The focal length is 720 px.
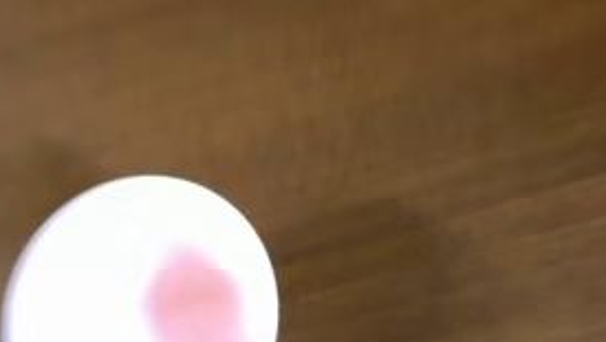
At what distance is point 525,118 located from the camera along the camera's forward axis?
0.974 ft

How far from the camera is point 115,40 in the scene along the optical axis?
32.6 cm

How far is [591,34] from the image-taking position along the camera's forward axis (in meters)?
0.31

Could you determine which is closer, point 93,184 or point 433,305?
point 433,305

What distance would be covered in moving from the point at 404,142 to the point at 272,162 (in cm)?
5.5

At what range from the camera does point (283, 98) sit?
30.8 cm

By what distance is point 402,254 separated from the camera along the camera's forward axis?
0.28 metres

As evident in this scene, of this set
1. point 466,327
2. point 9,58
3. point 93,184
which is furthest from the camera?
point 9,58

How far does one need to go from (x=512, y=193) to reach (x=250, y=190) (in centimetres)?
10.3

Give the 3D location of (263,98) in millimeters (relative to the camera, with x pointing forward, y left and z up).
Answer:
(309, 18, 31)

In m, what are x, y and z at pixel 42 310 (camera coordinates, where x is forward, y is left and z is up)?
(0.208, 0.078, -0.041)

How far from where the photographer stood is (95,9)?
0.33 meters

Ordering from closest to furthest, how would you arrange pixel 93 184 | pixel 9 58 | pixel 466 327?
pixel 466 327 < pixel 93 184 < pixel 9 58

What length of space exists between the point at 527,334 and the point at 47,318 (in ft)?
0.55

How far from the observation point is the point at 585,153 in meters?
0.29

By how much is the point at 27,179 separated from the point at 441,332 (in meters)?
0.18

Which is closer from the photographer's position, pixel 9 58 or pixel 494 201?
pixel 494 201

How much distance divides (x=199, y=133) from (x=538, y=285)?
0.15 meters

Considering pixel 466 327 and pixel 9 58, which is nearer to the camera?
pixel 466 327

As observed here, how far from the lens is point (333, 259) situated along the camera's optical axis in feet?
0.92

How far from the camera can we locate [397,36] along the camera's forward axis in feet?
1.03

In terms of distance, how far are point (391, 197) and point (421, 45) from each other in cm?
7.1

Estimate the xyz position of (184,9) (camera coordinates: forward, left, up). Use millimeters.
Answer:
(329, 56, 75)
